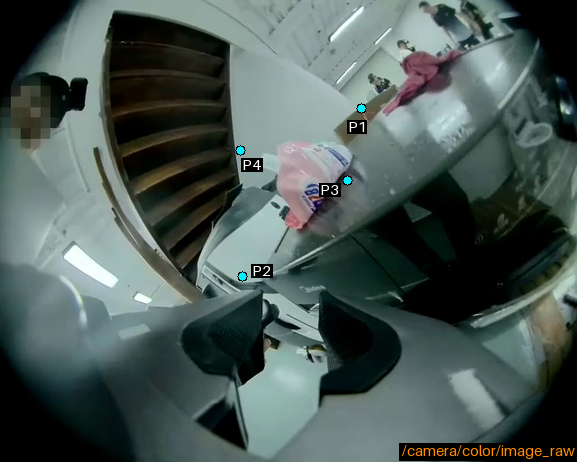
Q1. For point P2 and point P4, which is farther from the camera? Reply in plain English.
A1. Point P4 is further.

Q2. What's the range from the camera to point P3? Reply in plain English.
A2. About 0.2 meters from the camera.

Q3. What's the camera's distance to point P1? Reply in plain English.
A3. It's about 0.6 meters away.

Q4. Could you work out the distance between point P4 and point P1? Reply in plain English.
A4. Around 1.3 meters, point to point.

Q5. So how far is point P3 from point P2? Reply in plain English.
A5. Straight line: 0.5 meters.

